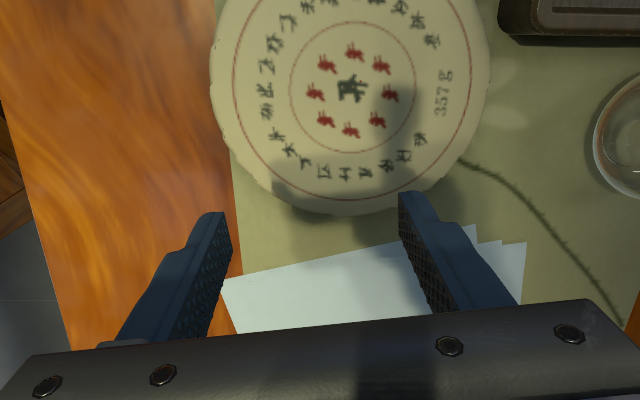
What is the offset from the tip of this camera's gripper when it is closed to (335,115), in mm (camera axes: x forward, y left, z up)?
(78, -13, 62)

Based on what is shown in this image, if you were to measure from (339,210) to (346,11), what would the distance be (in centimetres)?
12.6

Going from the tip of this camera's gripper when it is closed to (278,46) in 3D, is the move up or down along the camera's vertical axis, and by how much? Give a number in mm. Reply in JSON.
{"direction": "up", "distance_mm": 99}

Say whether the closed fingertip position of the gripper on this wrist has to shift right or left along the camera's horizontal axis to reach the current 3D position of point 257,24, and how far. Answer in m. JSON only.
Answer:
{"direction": "left", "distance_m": 0.033}

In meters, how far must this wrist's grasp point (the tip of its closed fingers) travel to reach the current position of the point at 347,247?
0.147

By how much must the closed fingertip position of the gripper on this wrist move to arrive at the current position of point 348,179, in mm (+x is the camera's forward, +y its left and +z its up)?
(96, -22, 23)

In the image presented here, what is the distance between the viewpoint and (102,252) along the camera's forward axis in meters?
0.303

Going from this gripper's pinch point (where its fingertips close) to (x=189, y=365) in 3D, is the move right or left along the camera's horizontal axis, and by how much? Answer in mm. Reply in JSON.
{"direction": "left", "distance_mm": 21}

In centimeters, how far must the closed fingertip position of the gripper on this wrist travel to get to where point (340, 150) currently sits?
9.8

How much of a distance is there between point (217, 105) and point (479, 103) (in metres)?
0.167

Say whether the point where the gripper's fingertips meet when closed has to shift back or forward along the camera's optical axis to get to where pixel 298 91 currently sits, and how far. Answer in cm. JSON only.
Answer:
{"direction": "forward", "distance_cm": 7.3}

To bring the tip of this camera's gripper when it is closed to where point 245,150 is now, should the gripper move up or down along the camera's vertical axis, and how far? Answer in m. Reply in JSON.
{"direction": "up", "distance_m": 0.042}

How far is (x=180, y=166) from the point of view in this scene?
27.9 cm

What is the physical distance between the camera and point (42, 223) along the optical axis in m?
0.293

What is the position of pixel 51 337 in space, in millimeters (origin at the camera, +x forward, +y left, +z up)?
(1221, 843, -432)

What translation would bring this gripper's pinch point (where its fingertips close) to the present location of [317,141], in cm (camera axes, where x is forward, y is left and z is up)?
(8.5, -0.1, 4.7)

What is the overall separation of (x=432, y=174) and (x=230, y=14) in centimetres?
16.2

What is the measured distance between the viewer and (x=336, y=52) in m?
0.229

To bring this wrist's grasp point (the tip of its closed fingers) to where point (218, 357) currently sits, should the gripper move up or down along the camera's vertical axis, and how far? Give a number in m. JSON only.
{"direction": "down", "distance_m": 0.019}

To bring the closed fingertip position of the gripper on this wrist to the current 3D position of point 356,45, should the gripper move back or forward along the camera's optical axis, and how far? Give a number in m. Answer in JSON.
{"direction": "forward", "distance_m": 0.064}
